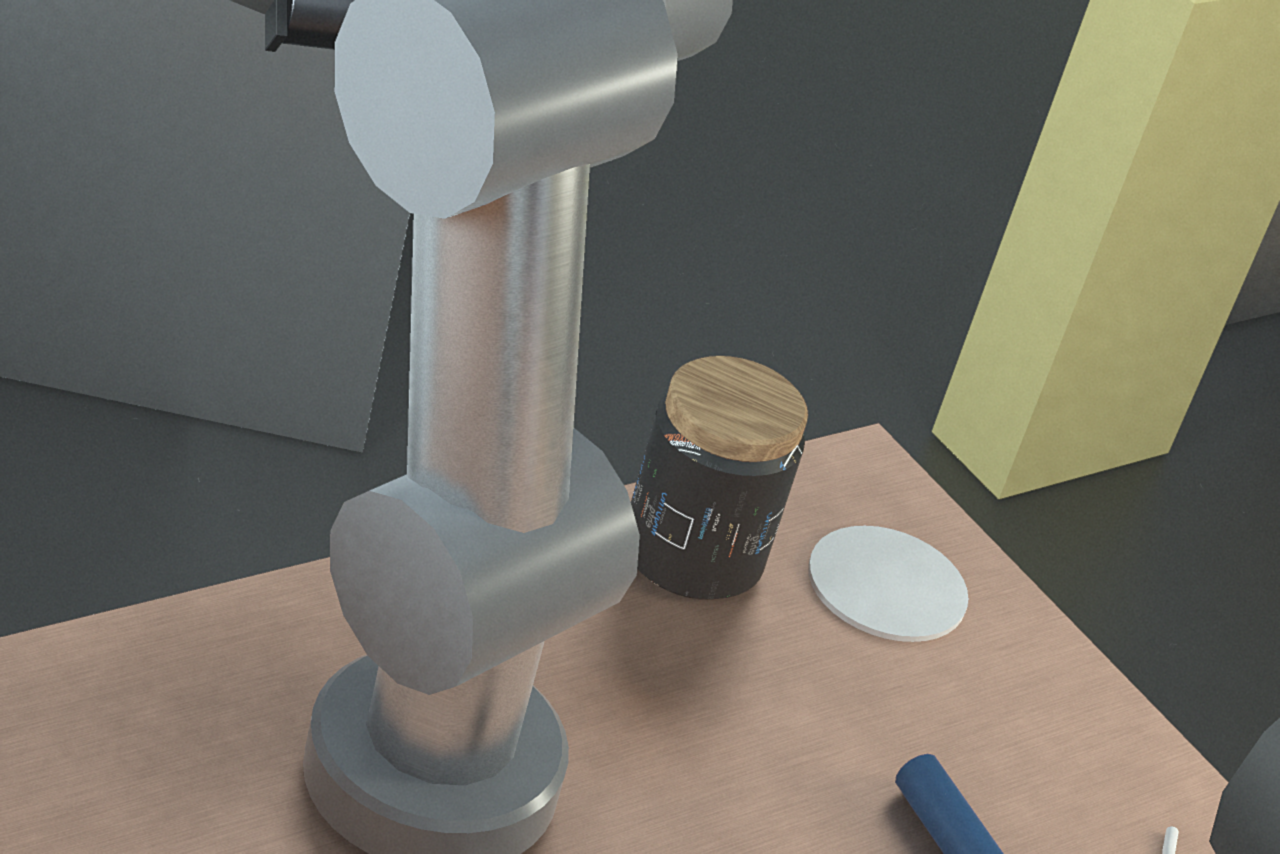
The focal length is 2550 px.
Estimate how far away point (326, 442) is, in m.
2.435
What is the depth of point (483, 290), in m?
1.045
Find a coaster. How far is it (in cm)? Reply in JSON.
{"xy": [888, 583], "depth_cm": 142.6}
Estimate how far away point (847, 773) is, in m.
1.304
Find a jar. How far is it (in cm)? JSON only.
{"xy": [717, 476], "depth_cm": 132.7}
